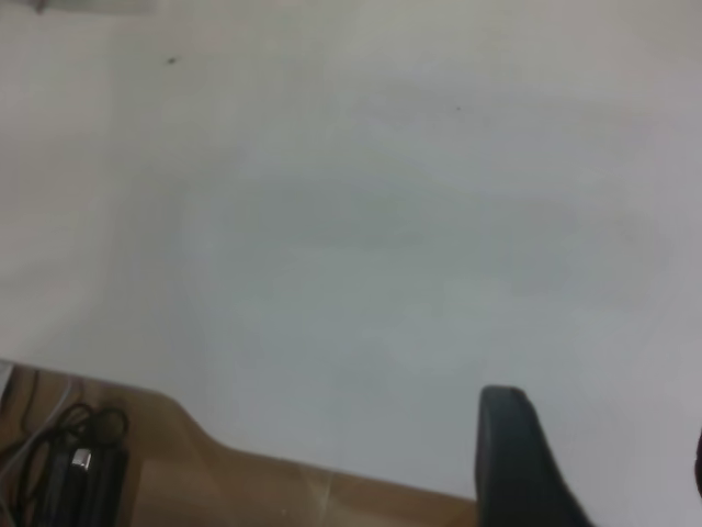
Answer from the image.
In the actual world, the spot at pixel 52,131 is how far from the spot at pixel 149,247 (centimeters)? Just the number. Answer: 12.5
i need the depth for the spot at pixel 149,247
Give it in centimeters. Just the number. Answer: 46.3
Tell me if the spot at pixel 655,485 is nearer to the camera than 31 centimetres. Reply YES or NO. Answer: NO
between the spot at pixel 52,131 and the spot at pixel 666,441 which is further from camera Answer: spot at pixel 52,131
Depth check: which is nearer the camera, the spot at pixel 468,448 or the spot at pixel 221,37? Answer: spot at pixel 468,448
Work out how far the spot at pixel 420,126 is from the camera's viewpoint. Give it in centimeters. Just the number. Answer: 47.9
